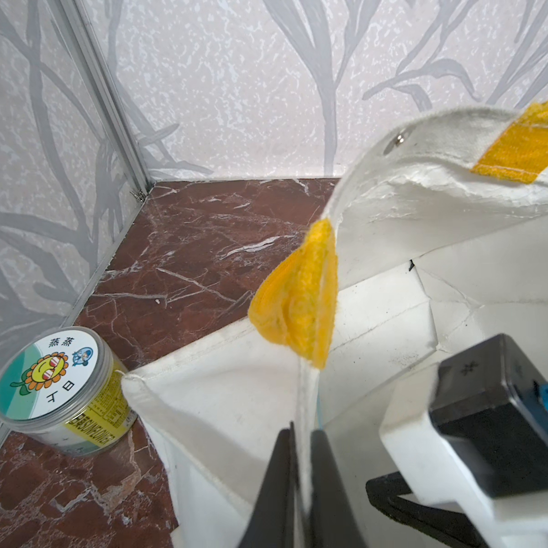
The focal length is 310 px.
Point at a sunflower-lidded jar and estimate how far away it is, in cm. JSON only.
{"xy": [58, 398], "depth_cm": 24.0}
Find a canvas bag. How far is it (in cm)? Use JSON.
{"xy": [518, 206], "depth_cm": 17.9}
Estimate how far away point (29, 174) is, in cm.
40.5
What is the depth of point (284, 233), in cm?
50.0
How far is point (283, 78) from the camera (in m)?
0.530
